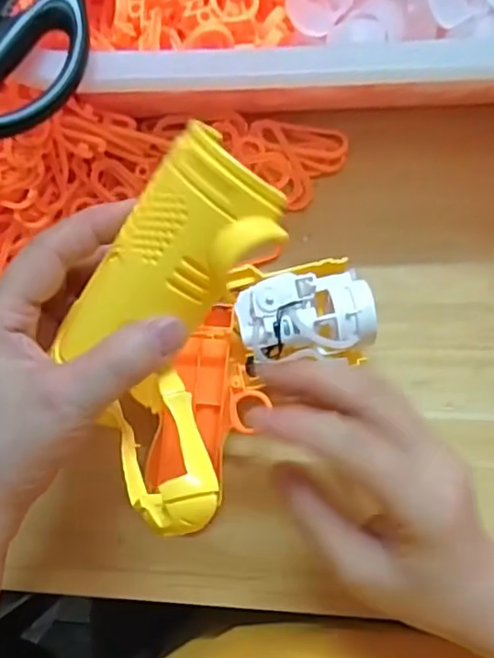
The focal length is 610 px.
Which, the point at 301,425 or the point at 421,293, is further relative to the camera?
the point at 421,293

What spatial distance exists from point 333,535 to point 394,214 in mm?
207

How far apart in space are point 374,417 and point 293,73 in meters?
0.180

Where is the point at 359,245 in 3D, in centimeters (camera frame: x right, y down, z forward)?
(6.3, -4.5, 38.5)

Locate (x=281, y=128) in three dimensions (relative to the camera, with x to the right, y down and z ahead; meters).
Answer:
(0.017, -0.110, 0.386)

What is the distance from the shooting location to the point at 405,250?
385 millimetres

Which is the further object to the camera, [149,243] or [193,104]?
[193,104]

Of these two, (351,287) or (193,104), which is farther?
(193,104)

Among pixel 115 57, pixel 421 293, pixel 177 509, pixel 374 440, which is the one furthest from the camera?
pixel 421 293

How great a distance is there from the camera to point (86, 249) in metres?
0.261

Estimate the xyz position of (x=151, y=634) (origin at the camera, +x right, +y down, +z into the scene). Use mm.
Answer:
(-72, 237, 438)

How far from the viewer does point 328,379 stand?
0.861 feet

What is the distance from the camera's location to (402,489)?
0.795ft

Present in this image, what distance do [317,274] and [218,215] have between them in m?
0.123

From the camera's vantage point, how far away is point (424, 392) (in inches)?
14.13

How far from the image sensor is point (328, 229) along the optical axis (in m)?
0.388

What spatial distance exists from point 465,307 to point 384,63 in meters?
0.133

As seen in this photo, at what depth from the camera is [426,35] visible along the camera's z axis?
0.342 metres

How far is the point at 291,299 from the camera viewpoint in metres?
0.336

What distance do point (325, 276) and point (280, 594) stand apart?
176mm

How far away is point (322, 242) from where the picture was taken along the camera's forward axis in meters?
0.385

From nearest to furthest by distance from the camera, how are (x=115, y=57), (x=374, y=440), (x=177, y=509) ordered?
(x=177, y=509)
(x=374, y=440)
(x=115, y=57)

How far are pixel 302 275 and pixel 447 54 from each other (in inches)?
4.62
